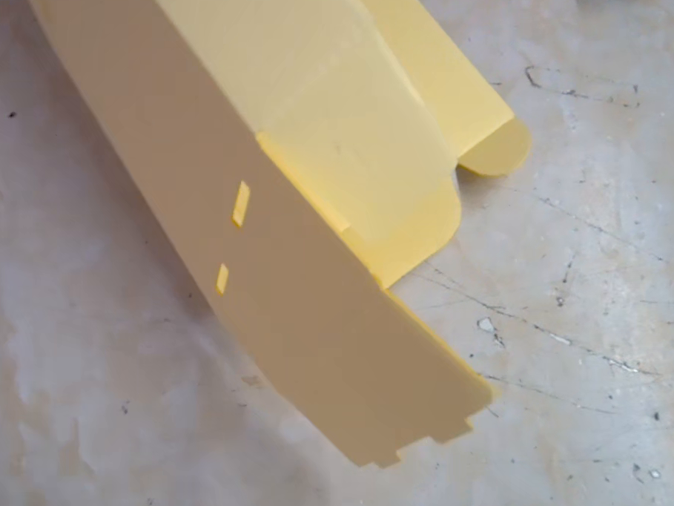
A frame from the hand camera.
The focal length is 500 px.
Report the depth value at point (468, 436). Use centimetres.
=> 21.6 centimeters
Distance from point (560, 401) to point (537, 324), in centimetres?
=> 3.3 centimeters
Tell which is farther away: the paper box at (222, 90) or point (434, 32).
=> Point (434, 32)
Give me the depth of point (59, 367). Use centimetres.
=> 24.0 centimeters
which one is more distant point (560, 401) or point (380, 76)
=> Point (560, 401)
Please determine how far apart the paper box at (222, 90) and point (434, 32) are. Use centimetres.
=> 15.5 centimeters
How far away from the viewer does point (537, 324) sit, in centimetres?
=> 23.0 centimeters
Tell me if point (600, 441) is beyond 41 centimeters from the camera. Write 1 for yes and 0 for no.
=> 0
